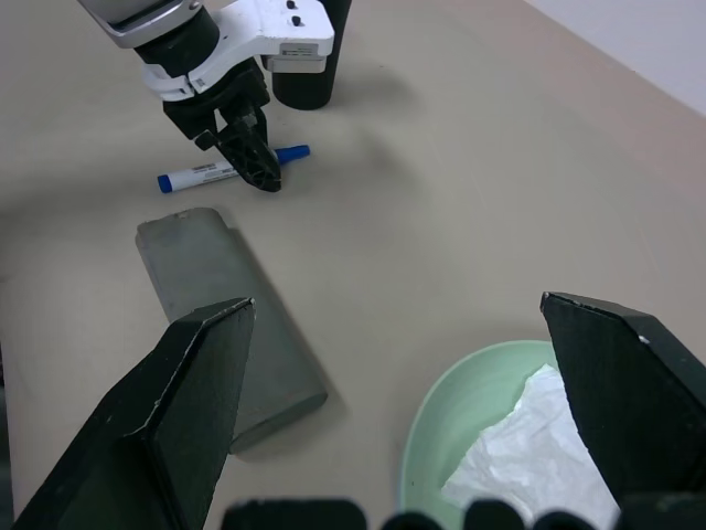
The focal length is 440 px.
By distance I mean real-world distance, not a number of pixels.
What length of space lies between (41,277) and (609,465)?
0.322 meters

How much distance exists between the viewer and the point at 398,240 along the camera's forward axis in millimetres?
343

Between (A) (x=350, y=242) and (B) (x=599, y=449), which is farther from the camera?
(A) (x=350, y=242)

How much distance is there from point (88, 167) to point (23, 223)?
66 mm

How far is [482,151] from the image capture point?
43.6cm

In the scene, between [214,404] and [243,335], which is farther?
[243,335]

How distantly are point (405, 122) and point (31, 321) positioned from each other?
362mm

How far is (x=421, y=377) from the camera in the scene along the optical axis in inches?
10.62

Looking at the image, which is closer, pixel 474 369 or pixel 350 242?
pixel 474 369

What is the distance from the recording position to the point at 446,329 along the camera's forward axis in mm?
296

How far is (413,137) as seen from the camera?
42.9cm

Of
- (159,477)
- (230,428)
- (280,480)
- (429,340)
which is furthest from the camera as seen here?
(429,340)

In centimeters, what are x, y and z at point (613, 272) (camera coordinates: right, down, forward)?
(22.6, 0.6, 36.4)

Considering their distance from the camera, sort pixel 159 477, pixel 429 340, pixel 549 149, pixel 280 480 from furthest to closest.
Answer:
1. pixel 549 149
2. pixel 429 340
3. pixel 280 480
4. pixel 159 477

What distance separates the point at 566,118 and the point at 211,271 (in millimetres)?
444

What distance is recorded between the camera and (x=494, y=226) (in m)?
0.372

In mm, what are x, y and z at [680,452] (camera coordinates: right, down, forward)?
(49, 27, 62)

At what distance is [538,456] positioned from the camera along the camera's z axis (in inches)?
9.79

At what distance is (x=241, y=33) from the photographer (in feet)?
0.883

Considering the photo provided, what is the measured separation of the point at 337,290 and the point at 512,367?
0.126 m

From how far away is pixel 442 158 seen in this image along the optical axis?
1.368 feet

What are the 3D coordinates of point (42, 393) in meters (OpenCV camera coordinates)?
(-0.171, 0.072, 0.239)

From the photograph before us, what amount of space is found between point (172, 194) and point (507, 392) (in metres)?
0.280
